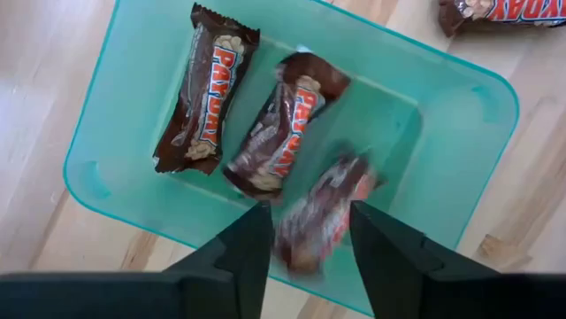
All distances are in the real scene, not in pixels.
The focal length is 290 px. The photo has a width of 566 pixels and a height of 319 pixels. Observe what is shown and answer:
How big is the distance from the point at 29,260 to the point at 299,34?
0.249 m

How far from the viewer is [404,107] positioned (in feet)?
0.644

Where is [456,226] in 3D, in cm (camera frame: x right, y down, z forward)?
(12.5, 4.7, 20.8)

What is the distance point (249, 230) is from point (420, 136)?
164 mm

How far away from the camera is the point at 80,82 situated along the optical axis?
19.1 centimetres

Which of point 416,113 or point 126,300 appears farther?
point 416,113

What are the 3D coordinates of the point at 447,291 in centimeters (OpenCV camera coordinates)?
(3.0, 2.4, 5.2)

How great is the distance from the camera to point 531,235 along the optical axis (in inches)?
8.25

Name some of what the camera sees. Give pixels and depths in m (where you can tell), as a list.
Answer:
- bin [460,133]: 0.200 m
- dark brown candy bar [320,215]

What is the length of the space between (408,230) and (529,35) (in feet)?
0.664

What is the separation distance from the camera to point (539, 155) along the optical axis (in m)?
0.203

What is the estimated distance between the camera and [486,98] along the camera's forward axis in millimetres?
197

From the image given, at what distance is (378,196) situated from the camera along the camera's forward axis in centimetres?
20.3

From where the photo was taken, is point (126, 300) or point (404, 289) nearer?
point (126, 300)

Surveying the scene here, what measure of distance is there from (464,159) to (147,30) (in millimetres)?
235

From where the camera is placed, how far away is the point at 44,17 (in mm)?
185

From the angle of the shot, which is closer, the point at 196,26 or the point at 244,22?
the point at 196,26

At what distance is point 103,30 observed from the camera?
18.7cm
